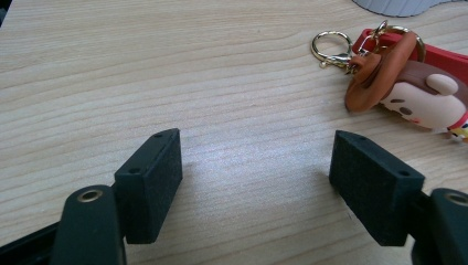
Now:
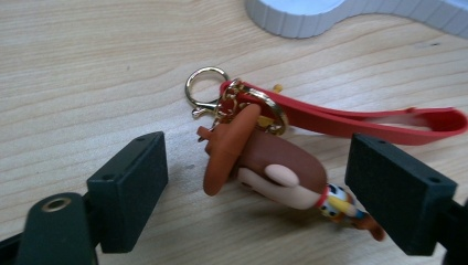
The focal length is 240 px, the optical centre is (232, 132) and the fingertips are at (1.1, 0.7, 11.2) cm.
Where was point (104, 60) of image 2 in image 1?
[238, 25]
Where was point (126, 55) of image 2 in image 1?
[255, 22]
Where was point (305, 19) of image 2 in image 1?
out of view
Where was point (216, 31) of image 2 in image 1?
[326, 9]
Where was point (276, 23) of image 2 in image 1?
[381, 3]
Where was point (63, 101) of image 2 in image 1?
[210, 50]
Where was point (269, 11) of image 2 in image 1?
out of view
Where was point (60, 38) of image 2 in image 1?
[200, 9]
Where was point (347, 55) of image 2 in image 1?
[445, 30]
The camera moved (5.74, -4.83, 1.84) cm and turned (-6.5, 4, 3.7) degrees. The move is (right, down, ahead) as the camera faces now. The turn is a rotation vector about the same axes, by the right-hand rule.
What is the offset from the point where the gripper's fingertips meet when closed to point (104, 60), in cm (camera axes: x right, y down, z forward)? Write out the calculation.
Match in image 1: (238, 25)
Lens distortion: small
Without the rotation = (238, 25) rotated by (6.5, -4, -3.7) degrees = (213, -9)
Parallax in x = 213 - 104 = 109 px
Pixels from centre = 213 - 232 = -19 px
Depth = (focal length · move right - pixels from centre · move ahead) / parallax = (240 · 5.74 - (-19) · 1.84) / 109 = (1377.6 - (-34.96)) / 109 = 1412.56 / 109 = 13.0 cm
Right of the camera = (x - centre x) · depth / focal length = (104 - 232) · 13.0 / 240 = -6.9 cm
Down from the camera = (y - centre y) · depth / focal length = (60 - 132) · 13.0 / 240 = -3.9 cm
Offset = (right, down, depth) - fingertips = (-6.9, -3.9, 13.0) - (1.1, 0.7, 11.2) = (-8.0, -4.6, 1.8) cm
Between the fingers? no
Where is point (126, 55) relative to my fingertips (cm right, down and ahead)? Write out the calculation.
Match in image 1: (255, 22)
Lens distortion: small
Without the rotation = (255, 22) rotated by (6.5, -4, -3.7) degrees = (231, -13)
Parallax in x = 231 - 126 = 105 px
Pixels from centre = 231 - 232 = -1 px
Depth = (focal length · move right - pixels from centre · move ahead) / parallax = (240 · 5.74 - (-1) · 1.84) / 105 = (1377.6 - (-1.84)) / 105 = 1379.44 / 105 = 13.1 cm
Right of the camera = (x - centre x) · depth / focal length = (126 - 232) · 13.1 / 240 = -5.8 cm
Down from the camera = (y - centre y) · depth / focal length = (55 - 132) · 13.1 / 240 = -4.2 cm
Offset = (right, down, depth) - fingertips = (-5.8, -4.2, 13.1) - (1.1, 0.7, 11.2) = (-6.9, -4.9, 1.9) cm
Between the fingers? no
